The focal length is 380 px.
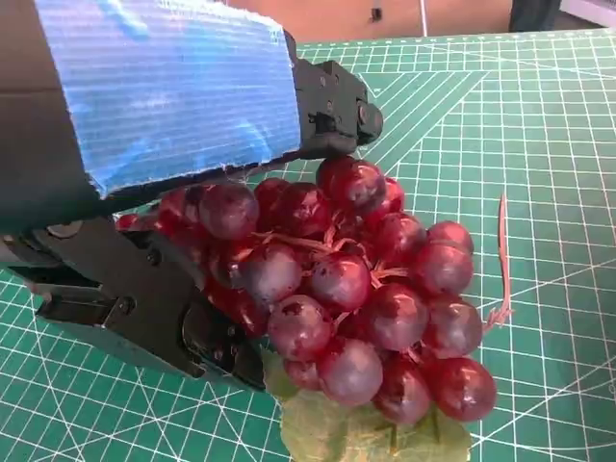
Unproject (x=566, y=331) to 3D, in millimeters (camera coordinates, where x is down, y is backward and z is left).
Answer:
(35, -135, -94)

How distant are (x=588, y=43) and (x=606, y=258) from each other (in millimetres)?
147

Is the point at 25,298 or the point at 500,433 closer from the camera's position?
the point at 500,433

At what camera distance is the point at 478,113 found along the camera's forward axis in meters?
0.206

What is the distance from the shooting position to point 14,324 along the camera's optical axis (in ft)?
0.610

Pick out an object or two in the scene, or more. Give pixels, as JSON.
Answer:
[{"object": "grapes", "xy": [358, 288]}, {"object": "green leaf", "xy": [362, 435]}]

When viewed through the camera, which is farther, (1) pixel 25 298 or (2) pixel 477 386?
(1) pixel 25 298

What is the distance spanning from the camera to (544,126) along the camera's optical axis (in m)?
0.191

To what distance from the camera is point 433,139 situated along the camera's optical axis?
0.202 m

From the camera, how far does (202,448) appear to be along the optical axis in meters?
0.137

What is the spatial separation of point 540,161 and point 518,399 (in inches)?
4.46

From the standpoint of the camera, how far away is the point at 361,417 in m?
0.117

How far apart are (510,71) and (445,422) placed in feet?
0.661

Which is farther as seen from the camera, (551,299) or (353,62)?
(353,62)

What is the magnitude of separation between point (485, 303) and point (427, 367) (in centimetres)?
5.4

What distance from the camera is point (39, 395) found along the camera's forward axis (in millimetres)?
162

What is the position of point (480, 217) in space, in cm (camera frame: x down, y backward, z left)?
(-0.7, -16.9, -7.8)

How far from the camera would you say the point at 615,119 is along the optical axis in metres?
0.184
